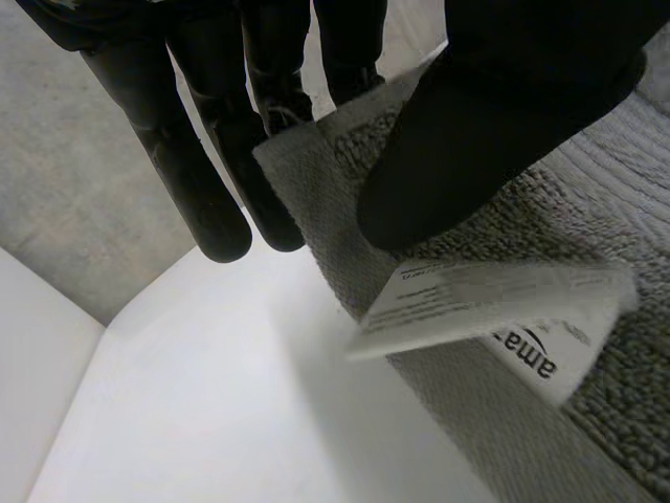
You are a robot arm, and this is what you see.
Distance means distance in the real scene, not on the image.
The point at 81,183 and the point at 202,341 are 30.8 cm apart.
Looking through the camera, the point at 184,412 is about 25.6 cm away.
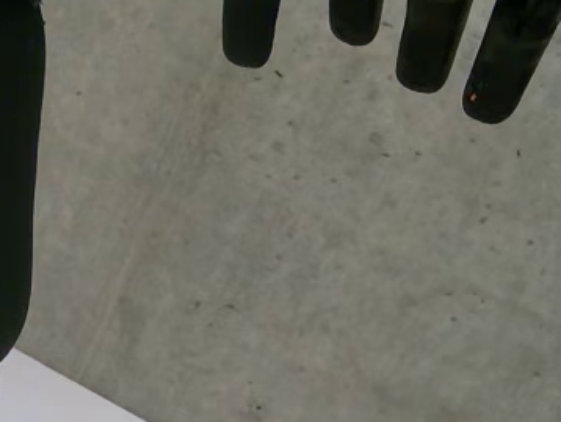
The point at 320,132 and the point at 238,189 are 10.8 cm apart.
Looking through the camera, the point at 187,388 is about 69.8 cm away.
